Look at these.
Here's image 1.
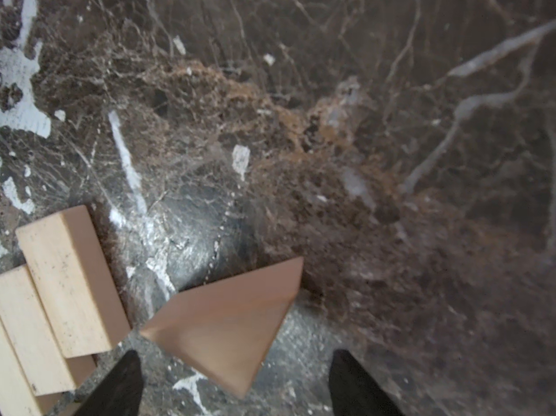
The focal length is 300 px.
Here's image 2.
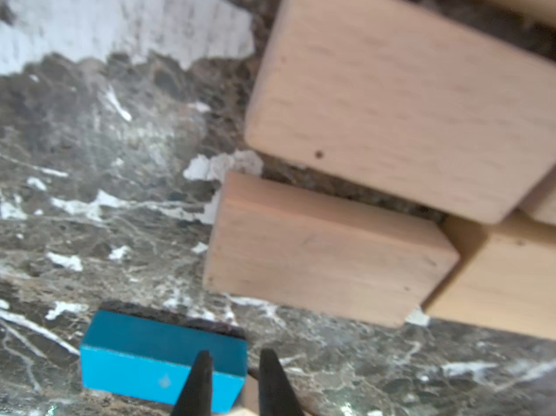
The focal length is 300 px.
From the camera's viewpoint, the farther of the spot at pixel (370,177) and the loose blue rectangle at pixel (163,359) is the loose blue rectangle at pixel (163,359).
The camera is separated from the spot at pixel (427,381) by 14.3 centimetres.
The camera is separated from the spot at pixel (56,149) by 7.1 centimetres.
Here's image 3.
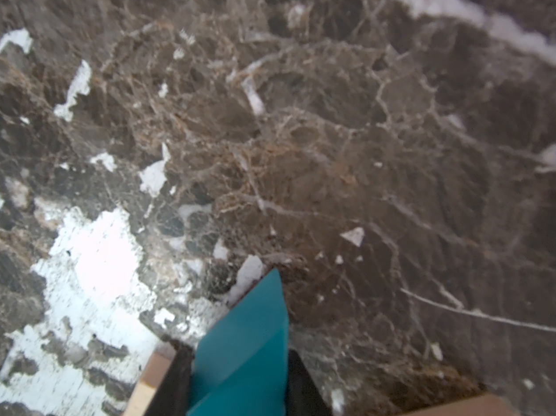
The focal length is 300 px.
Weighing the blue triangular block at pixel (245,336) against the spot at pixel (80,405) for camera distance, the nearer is the blue triangular block at pixel (245,336).
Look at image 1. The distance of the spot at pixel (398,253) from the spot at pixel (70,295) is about 13.2 centimetres.
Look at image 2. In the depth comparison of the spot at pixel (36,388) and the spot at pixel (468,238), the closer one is the spot at pixel (468,238).
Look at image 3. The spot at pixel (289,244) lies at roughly 10.7 centimetres from the camera.
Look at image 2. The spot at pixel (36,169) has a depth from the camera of 7.3 centimetres.
